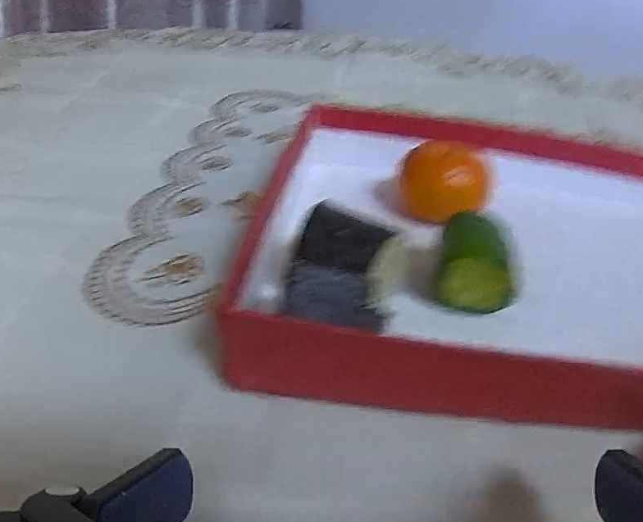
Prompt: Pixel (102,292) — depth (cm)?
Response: From where the picture was taken, pixel (102,292) is about 23.4 centimetres away.

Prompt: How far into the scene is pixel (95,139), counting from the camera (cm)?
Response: The camera sees pixel (95,139) at a depth of 36.5 centimetres.

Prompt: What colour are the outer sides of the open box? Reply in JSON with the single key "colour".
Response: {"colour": "red"}

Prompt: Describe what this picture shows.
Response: A shallow open box holding a round orange fruit, a green piece that looks like a cut vegetable and a dark object with a pale end sits on a pale patterned cloth, with dark gripper tips at the bottom edge.

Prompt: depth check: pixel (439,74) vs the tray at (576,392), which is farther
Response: Of pixel (439,74) and the tray at (576,392), the one with the larger depth is pixel (439,74).

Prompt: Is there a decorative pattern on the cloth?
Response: Yes, the cloth has a decorative scalloped pattern on it.

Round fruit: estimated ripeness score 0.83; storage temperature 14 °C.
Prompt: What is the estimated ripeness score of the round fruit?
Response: The estimated ripeness score of the round fruit is 0.83.

